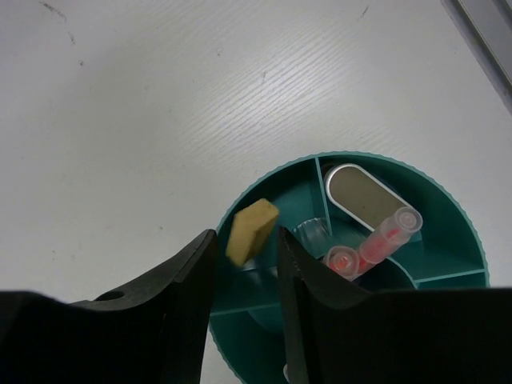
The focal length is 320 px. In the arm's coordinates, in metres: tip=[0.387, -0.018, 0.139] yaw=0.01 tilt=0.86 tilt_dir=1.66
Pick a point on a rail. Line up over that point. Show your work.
Rail: pixel (483, 31)
Spot straight below the gripper: (246, 235)
Offset right in the image ≈ 0.180 m
Offset up in the image ≈ 0.147 m
Image right, in the arm's axes = (cos(yaw), sin(yaw)) = (cos(0.01), sin(0.01)) = (1.000, 0.010)
Image up, in the arm's axes = (-sin(yaw), cos(yaw)) = (-0.010, 1.000)
Move = offset right × image right + offset up × image up = 0.180 × (1.000, 0.010) + 0.147 × (-0.010, 1.000) = (0.179, 0.149) m
New position = tip + move = (0.387, -0.018) + (0.179, 0.149) = (0.566, 0.131) m
Distance to move = √(0.179² + 0.149²) = 0.233 m
Lined up before moving (within 0.02 m)? 0.233 ≥ 0.02, so no
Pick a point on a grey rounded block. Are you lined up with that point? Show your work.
Grey rounded block: pixel (364, 195)
Spot straight below the gripper: (246, 235)
Offset right in the image ≈ 0.065 m
Offset up in the image ≈ 0.016 m
Image right, in the arm's axes = (cos(yaw), sin(yaw)) = (cos(0.01), sin(0.01)) = (1.000, 0.010)
Image up, in the arm's axes = (-sin(yaw), cos(yaw)) = (-0.010, 1.000)
Move = offset right × image right + offset up × image up = 0.065 × (1.000, 0.010) + 0.016 × (-0.010, 1.000) = (0.065, 0.017) m
New position = tip + move = (0.387, -0.018) + (0.065, 0.017) = (0.452, -0.001) m
Distance to move = √(0.065² + 0.017²) = 0.067 m
Lined up (within 0.02 m)? 0.067 ≥ 0.02, so no
